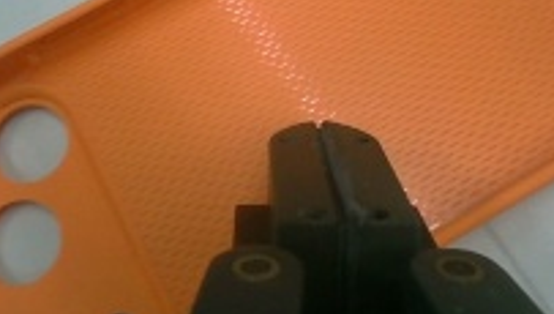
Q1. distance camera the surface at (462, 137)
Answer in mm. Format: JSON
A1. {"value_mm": 116}

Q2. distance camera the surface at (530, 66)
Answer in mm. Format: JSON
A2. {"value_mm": 118}

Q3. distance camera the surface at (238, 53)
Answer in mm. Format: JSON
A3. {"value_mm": 123}

